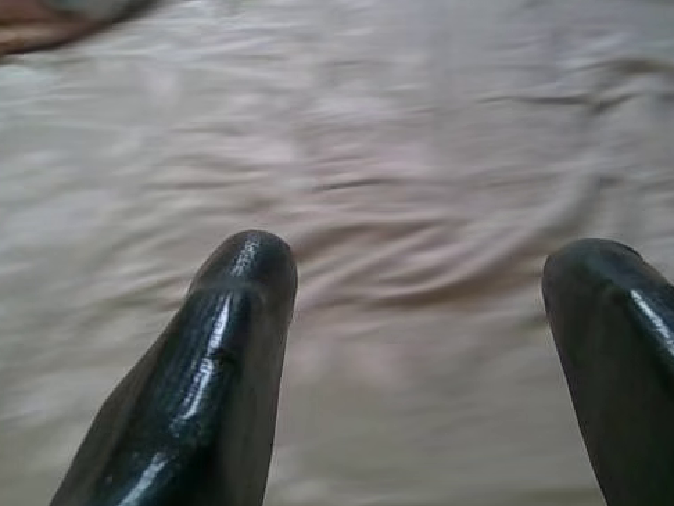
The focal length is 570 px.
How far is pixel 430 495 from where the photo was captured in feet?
0.95

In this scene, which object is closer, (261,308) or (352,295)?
(261,308)

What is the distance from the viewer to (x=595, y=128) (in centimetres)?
51.2

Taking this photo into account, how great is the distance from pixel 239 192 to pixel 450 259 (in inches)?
7.22

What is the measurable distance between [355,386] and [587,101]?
0.40 metres

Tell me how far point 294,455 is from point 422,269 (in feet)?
0.51

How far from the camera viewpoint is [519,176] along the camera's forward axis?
1.530 feet

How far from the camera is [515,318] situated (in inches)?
14.34

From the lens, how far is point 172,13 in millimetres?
722

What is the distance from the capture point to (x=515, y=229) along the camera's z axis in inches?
16.57

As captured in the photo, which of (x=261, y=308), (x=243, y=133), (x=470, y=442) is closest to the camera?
(x=261, y=308)

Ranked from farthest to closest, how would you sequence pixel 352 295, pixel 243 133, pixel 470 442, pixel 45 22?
pixel 45 22 → pixel 243 133 → pixel 352 295 → pixel 470 442

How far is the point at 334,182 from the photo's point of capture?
1.546 feet

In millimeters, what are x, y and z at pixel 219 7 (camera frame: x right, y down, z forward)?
(-156, -327, 737)

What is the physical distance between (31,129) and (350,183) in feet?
1.02

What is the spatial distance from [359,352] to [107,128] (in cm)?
34.7

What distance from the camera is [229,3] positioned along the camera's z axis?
744 mm

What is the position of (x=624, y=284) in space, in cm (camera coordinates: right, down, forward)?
(3.9, 0.4, 7.4)

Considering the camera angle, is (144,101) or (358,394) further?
(144,101)

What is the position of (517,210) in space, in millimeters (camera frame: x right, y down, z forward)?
(145, -34, 437)

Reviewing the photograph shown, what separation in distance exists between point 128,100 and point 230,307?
560 millimetres

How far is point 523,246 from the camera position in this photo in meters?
0.41
